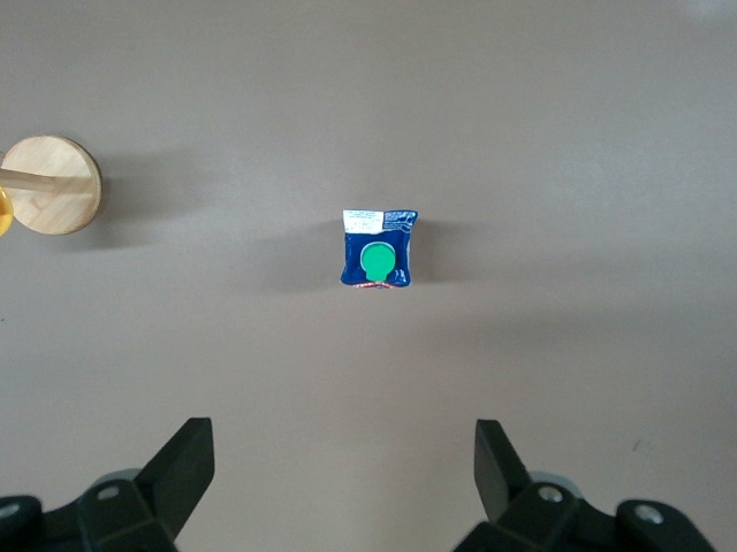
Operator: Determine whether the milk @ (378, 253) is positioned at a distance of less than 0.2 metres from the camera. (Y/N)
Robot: N
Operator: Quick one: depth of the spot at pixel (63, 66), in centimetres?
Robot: 58
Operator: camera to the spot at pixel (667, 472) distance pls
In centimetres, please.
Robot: 64
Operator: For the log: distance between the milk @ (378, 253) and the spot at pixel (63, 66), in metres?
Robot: 0.51
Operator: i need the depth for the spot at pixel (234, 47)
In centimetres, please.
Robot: 58
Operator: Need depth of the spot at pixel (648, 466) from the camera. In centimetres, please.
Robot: 64
